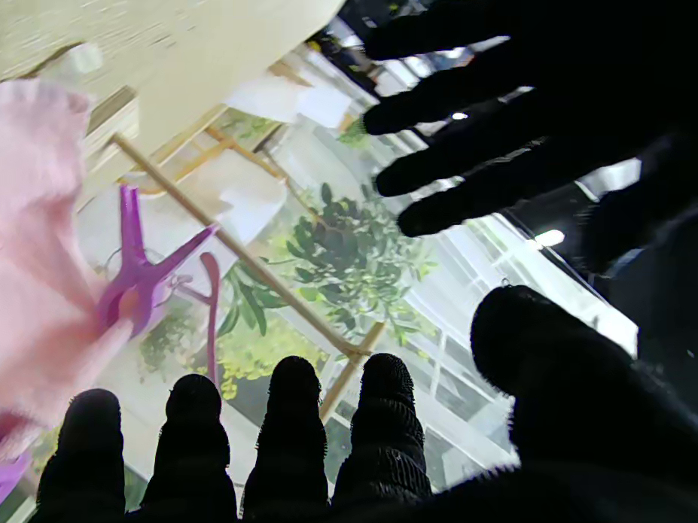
Is the gap between the camera and point column 4, row 140 smaller than 0.44 m? Answer in JSON.
Answer: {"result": true}
Is the gap between the camera and point column 236, row 104 smaller than 1 m? Answer in JSON.
Answer: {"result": true}
Is the gap between the camera and point column 341, row 232 smaller than 0.47 m? Answer in JSON.
Answer: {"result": false}
Is the gap between the camera and point column 328, row 283 smaller than 0.9 m? Answer in JSON.
Answer: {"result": true}
Is the gap between the camera and point column 510, row 239 smaller than 1.9 m? Answer in JSON.
Answer: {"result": true}
Is the gap between the camera and point column 285, row 198 smaller than 0.99 m? Answer in JSON.
Answer: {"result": true}
